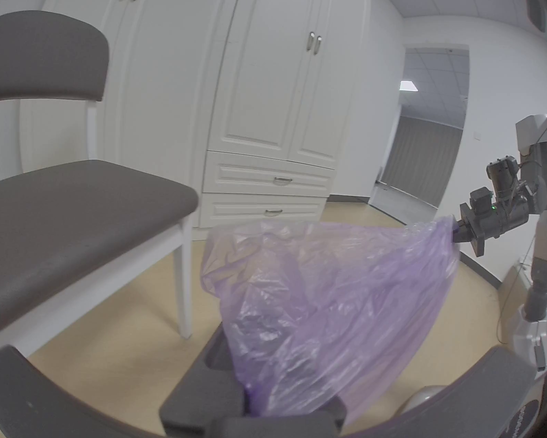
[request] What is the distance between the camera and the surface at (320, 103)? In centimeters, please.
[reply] 79.8 cm
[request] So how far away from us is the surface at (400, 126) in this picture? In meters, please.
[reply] 5.233 m
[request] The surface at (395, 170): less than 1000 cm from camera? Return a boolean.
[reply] true
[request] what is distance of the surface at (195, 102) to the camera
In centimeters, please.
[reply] 53.5 cm
